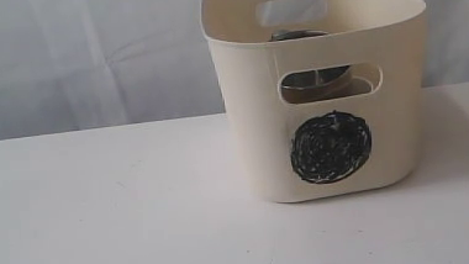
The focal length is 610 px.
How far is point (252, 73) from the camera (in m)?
0.447
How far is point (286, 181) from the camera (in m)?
0.508
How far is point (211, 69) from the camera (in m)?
0.759
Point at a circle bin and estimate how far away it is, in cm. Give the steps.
Pixel: (319, 147)
Edge pixels: (223, 96), (421, 69)
Span in pixels = sqrt((421 - 223)^2 + (96 - 69)^2) = 200 px
Actual span: about 15.8 cm
Distance from the camera = focal length * actual span / span in pixels = 610 * 15.8 / 200 = 48.2 cm
